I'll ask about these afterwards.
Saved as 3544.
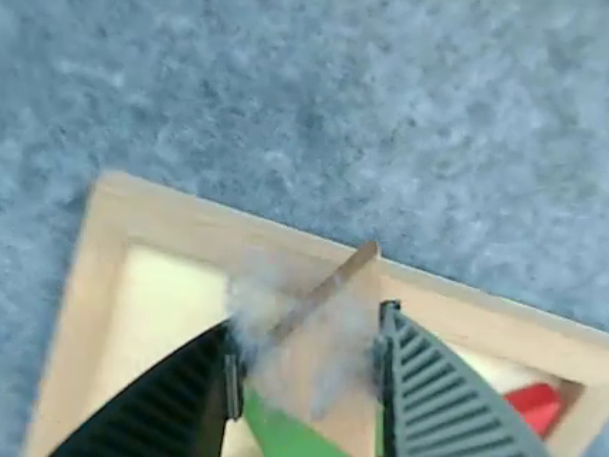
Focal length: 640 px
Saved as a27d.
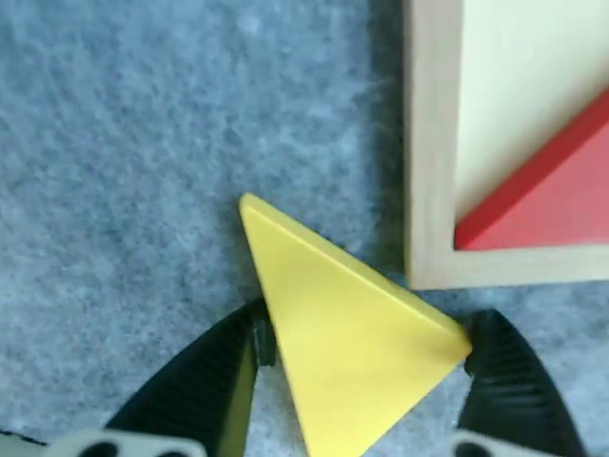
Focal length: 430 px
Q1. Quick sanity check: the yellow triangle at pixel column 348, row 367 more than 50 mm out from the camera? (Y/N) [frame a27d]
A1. Y

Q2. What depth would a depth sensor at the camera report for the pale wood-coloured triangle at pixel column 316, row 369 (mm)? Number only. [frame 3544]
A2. 113

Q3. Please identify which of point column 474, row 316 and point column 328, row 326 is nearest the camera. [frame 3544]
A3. point column 328, row 326

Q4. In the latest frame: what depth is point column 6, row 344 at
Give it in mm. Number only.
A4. 124

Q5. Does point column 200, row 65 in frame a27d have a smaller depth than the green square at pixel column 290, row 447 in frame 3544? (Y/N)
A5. Y

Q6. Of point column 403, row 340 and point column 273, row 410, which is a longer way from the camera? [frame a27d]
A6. point column 273, row 410

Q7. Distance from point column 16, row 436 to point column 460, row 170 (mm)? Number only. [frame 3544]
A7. 126

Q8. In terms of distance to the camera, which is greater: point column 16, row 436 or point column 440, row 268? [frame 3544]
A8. point column 16, row 436

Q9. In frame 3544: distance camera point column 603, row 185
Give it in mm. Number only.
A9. 130

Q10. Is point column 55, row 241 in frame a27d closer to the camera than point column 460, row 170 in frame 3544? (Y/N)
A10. Y

